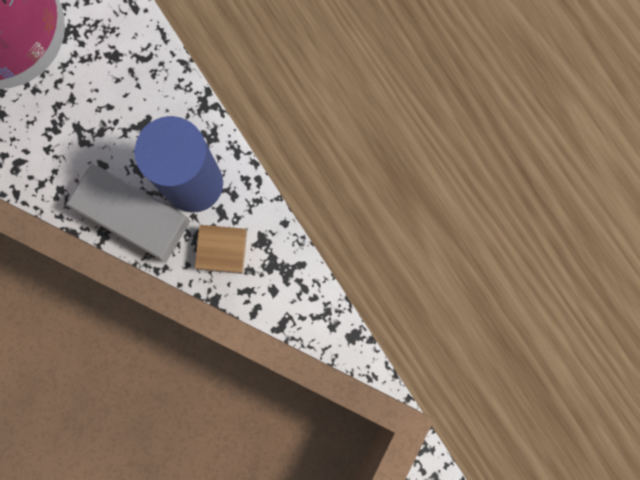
Who is nearer to the camera, the spot at pixel [553, 354] or the block at [221, 249]? Answer: the block at [221, 249]
I need to know which of the cylinder at [179, 163] and the spot at pixel [523, 174] is farther from the camera. Answer: the spot at pixel [523, 174]
I need the actual distance from the block at [221, 249] to the cylinder at [179, 163], not the on-screen one. [centimeters] Answer: roughly 7.5 centimeters
Give me the depth of the spot at pixel [397, 436]. [centimeters] Answer: roughly 40.7 centimeters
The spot at pixel [110, 210] — depth? [centimeters] Answer: roughly 47.4 centimeters
How far back from the lens is the spot at pixel [72, 306]? [centimeters] Answer: roughly 48.4 centimeters
What's the distance to the spot at pixel [117, 317] from the camera position? [centimeters] Answer: roughly 48.4 centimeters
How far back from the lens is the spot at pixel [581, 104]? [centimeters] Answer: roughly 126.7 centimeters
